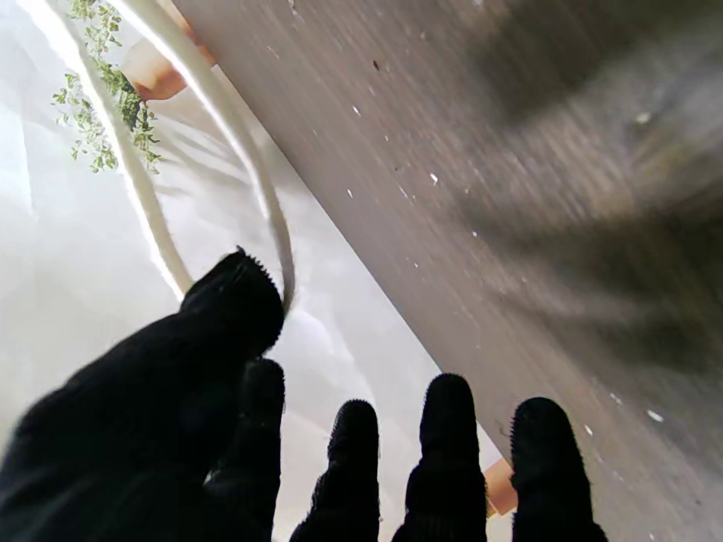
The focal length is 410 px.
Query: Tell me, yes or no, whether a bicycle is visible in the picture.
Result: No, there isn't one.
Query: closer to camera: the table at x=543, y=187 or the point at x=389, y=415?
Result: Of the table at x=543, y=187 and the point at x=389, y=415, nearest the camera position is the table at x=543, y=187.
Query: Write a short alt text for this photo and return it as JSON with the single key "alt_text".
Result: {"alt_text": "Black-covered fingers in front of a brown surface and a white area, with a white cord-like loop and a leafy green plant."}
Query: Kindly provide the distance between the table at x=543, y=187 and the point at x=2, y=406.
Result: The estimated distance from the point at x=2, y=406 to the table at x=543, y=187 is 25.2 in.
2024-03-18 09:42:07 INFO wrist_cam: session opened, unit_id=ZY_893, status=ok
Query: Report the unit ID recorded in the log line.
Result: ZY_893
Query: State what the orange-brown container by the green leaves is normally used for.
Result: It is normally used for holding a growing plant.
